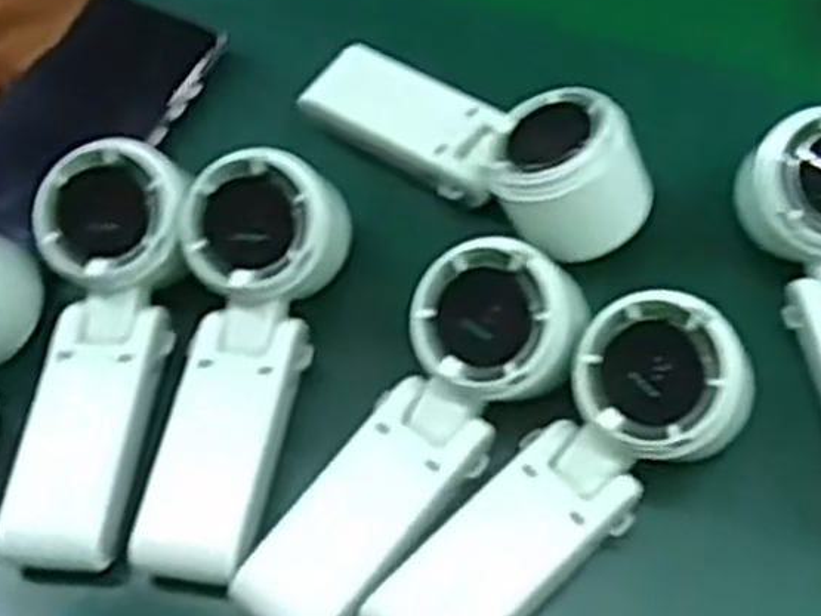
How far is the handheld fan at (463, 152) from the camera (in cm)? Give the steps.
Endpoints: (347, 46), (649, 217)
True size ≈ 15.1 cm
Apparent size = sqrt((649 - 347)^2 + (217 - 46)^2) = 347 px
Focal length ≈ 1080 px
Distance = focal length * true size / apparent size = 1080 * 15.1 / 347 = 47.0 cm
